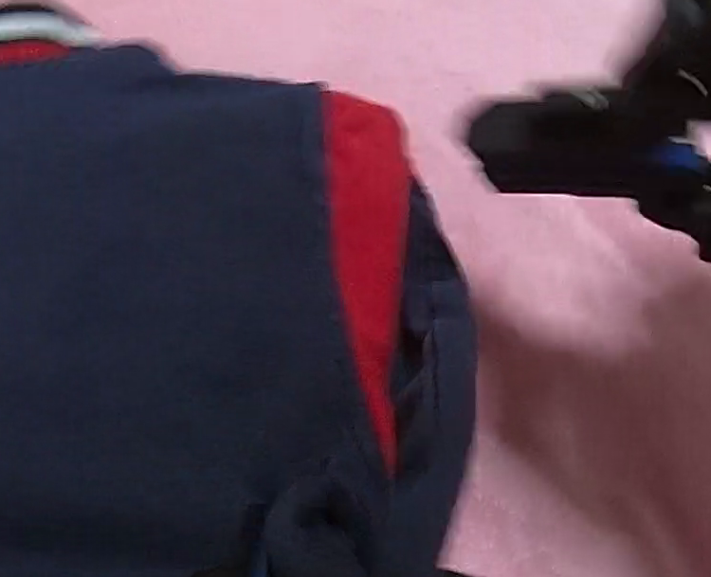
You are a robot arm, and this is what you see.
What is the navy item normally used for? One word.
Wearing
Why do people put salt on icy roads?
Salt lowers the freezing point of water, which helps the ice melt.
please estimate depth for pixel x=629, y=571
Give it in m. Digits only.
0.156
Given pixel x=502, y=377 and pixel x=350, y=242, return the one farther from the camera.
pixel x=502, y=377
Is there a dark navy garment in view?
Yes, a dark navy garment fills much of the left side.
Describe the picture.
A navy garment with red sections lies on a pink surface, with a black gripper at the upper right.
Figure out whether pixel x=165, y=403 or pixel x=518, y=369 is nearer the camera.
pixel x=165, y=403
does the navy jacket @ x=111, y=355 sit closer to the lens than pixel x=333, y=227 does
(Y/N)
Y
